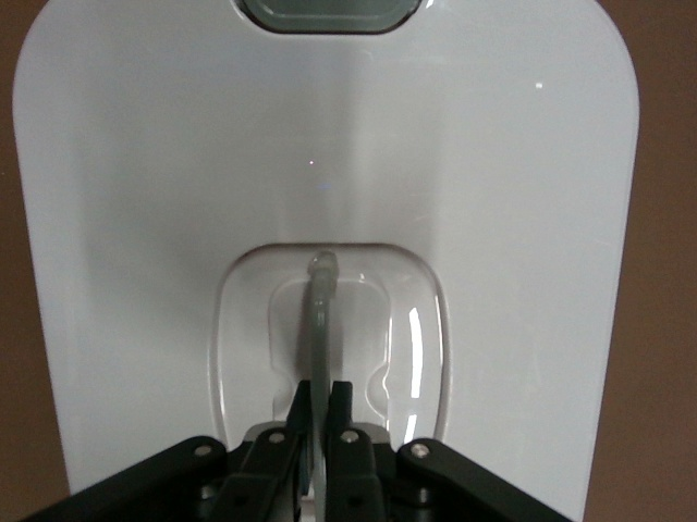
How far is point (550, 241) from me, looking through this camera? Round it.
Roughly 19 centimetres.
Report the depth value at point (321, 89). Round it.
I'd estimate 17 centimetres.
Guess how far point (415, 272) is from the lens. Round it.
I'd estimate 19 centimetres.
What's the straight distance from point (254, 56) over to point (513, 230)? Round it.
Around 13 centimetres, point to point.
